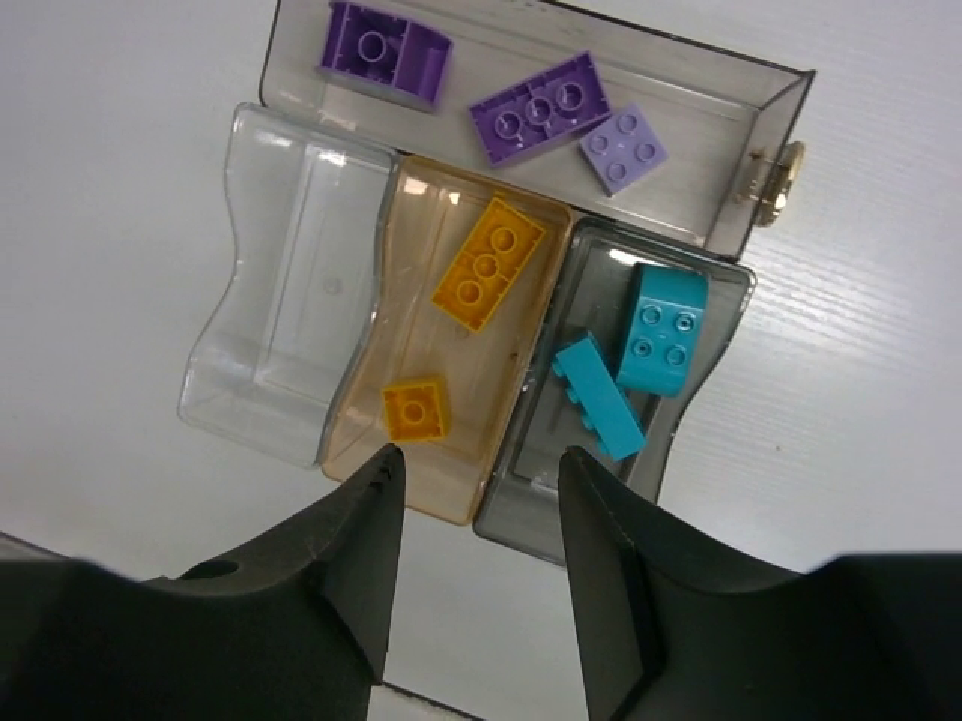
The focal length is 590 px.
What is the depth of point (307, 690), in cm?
6.5
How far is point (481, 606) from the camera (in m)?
0.37
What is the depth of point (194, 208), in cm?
34.0
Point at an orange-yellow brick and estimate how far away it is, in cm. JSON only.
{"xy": [505, 236], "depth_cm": 30.3}
